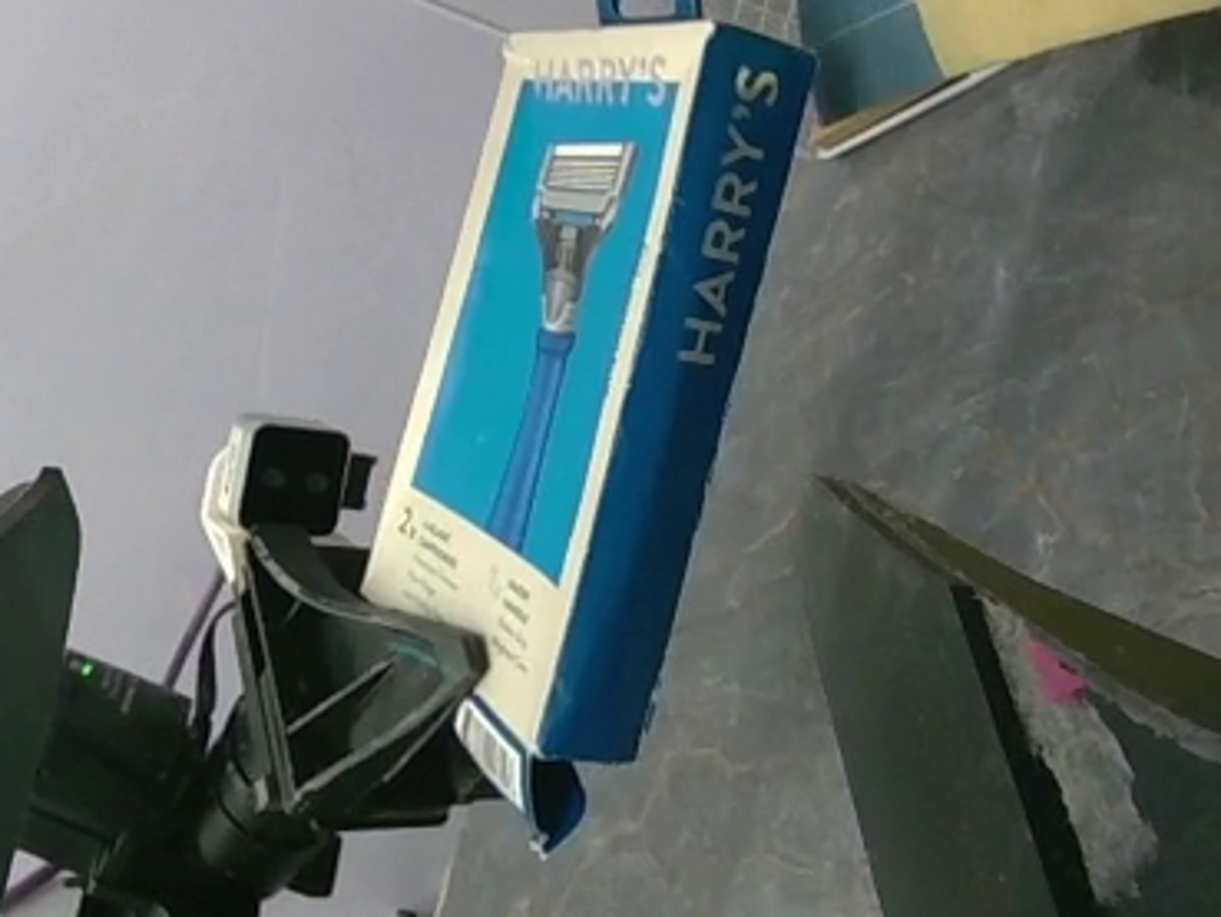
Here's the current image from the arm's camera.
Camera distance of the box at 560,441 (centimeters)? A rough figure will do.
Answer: 34 cm
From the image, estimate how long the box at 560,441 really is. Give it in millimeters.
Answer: 200 mm
